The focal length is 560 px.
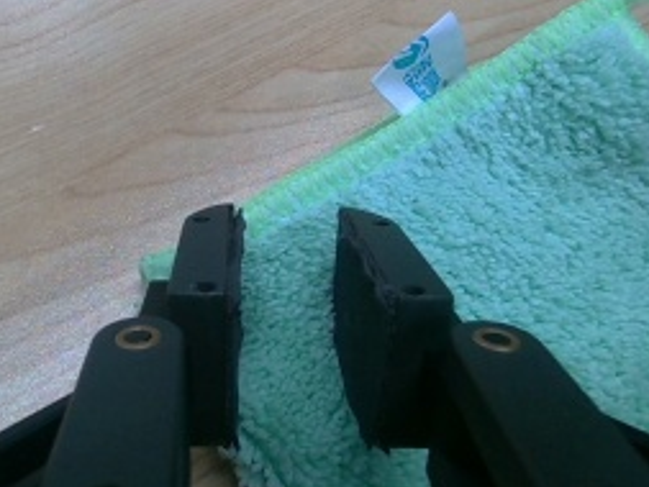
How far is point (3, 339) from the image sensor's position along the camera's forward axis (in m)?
0.096

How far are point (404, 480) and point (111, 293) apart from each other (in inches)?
2.47

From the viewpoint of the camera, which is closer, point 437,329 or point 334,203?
point 437,329

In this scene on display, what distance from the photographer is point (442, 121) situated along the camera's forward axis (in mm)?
121

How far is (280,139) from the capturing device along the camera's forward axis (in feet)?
0.418

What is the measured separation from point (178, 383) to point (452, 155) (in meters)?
0.079

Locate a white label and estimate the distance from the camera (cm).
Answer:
(424, 62), 12.7 cm

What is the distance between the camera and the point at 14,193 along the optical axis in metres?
0.108

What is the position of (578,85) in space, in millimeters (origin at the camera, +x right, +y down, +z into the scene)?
(54, -34, 128)

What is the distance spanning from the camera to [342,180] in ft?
0.368

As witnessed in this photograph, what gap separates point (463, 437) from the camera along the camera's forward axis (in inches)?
2.76

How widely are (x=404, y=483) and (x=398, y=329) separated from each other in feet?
0.103

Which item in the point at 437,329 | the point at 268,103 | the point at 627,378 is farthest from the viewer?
the point at 268,103

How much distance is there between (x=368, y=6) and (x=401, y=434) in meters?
0.114

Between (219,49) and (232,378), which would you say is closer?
(232,378)

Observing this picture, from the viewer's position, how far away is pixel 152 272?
10.6 cm

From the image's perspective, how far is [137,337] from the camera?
70mm

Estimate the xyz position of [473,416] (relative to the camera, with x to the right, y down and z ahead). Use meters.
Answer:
(0.016, 0.019, 0.064)
